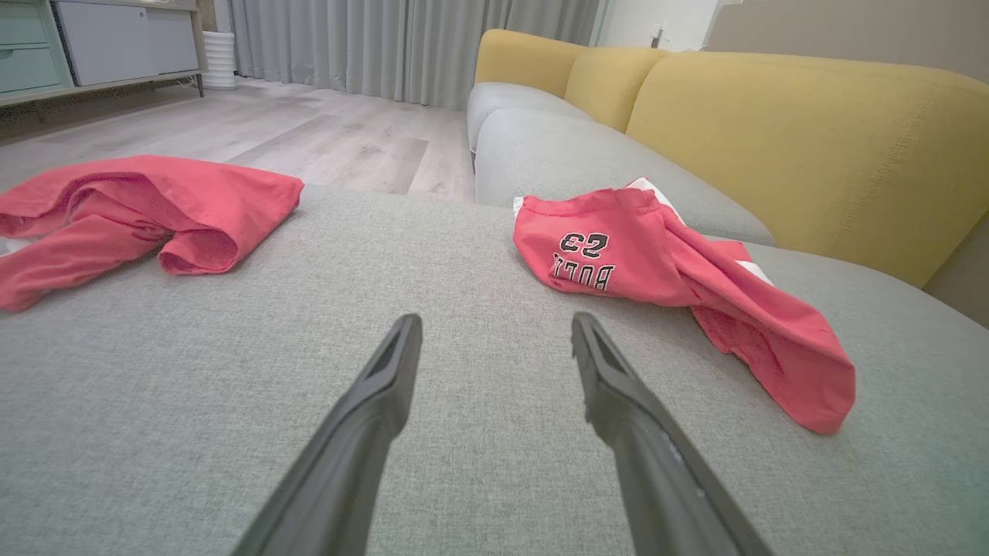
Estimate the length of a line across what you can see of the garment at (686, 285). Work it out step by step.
Actual size ≈ 27.2 cm
Edges: (526, 197), (854, 377)
Apparent size = √((854 − 526)² + (377 − 197)²) = 374 px
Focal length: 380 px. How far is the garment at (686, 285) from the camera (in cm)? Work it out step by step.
Depth = focal length × actual size / apparent size = 380 × 27.2 / 374 = 27.6 cm
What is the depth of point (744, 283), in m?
0.255
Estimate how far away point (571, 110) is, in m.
1.787
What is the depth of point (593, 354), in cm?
8.7
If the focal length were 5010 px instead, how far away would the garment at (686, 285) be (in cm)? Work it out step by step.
Depth = focal length × actual size / apparent size = 5010 × 27.2 / 374 = 364.4 cm
